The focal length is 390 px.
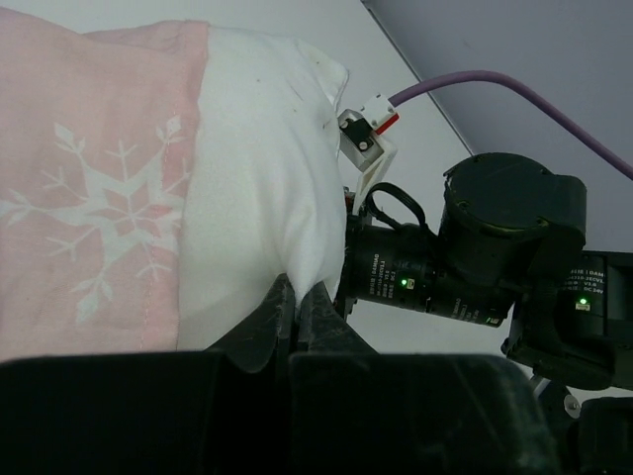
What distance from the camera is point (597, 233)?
585 millimetres

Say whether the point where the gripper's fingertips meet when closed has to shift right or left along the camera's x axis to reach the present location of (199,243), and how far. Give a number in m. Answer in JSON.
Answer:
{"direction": "left", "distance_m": 0.047}

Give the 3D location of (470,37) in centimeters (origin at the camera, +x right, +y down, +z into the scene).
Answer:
(24.8, -33.2, 62.5)

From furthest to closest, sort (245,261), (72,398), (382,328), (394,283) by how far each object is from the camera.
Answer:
(382,328) > (394,283) > (245,261) > (72,398)

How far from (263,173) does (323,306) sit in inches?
3.02

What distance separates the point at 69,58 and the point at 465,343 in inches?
18.79

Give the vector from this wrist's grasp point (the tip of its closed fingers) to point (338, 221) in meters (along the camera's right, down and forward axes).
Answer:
(0.014, -0.024, 0.012)

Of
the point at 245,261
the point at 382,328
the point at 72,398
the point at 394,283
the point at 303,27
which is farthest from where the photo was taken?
the point at 303,27

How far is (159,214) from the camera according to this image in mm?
178

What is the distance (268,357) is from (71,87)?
19.9cm

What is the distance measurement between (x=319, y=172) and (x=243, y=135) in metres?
0.040

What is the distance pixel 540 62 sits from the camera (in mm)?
564

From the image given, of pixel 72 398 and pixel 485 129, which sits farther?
pixel 485 129

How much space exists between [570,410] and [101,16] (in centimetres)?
77.0

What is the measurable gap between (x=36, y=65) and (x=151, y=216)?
0.356 feet

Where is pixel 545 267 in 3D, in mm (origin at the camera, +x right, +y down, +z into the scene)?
(125, 16, 210)

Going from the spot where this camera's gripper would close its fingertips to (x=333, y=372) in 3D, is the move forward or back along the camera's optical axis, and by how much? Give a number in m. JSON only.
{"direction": "back", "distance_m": 0.116}

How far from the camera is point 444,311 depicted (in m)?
0.256

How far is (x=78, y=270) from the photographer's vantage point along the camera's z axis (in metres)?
0.179

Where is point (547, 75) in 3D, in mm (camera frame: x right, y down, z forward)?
(338, -242, 563)

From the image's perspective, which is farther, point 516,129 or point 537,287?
point 516,129

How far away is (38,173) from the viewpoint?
0.614 feet

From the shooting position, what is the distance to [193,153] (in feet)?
0.587

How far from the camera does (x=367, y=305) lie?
1.454 ft

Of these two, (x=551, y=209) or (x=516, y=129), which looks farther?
(x=516, y=129)

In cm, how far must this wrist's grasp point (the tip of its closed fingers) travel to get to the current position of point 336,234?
2.4

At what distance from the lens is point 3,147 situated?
0.185 meters
